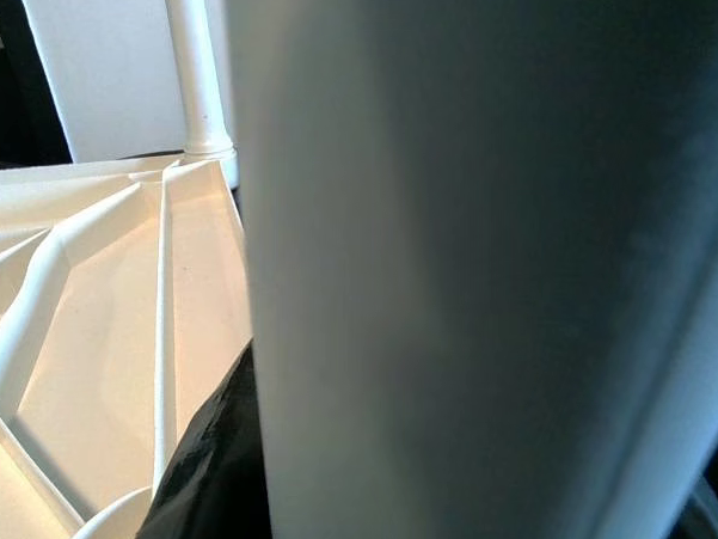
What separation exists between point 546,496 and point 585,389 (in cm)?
1.6

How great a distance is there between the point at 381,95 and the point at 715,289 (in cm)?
5.1

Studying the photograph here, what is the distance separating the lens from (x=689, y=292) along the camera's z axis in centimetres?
6.1

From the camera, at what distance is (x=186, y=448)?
0.220 feet

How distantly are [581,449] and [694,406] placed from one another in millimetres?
21

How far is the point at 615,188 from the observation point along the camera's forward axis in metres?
0.052

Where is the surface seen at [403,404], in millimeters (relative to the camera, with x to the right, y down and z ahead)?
(6, 18, 65)

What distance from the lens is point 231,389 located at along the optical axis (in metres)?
0.074

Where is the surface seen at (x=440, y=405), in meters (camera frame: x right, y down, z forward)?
(0.011, 0.018, 0.063)

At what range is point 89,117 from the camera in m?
0.567

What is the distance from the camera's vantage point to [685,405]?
68 millimetres

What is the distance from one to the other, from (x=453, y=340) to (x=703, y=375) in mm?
39

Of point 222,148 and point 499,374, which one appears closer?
point 499,374

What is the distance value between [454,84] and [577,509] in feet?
0.194

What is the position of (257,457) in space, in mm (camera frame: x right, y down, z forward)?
(-14, 25, 65)

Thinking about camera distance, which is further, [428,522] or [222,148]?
[222,148]

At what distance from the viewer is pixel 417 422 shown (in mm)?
64

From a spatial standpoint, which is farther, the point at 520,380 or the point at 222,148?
the point at 222,148

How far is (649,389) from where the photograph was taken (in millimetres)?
64

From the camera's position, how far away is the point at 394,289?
0.062m

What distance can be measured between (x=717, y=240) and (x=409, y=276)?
39 millimetres
